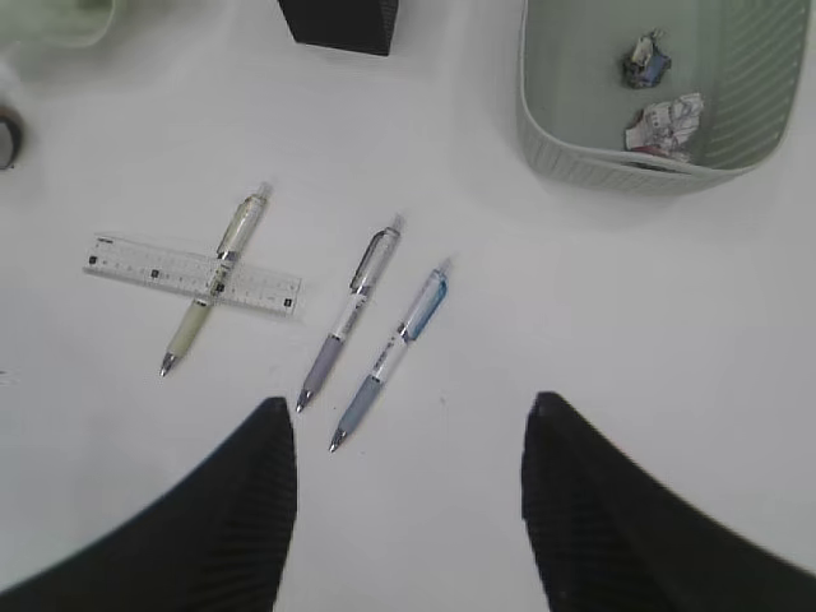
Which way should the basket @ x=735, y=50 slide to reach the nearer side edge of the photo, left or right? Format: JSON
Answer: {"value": "right"}
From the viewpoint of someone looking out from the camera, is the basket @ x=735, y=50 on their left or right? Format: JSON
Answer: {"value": "right"}
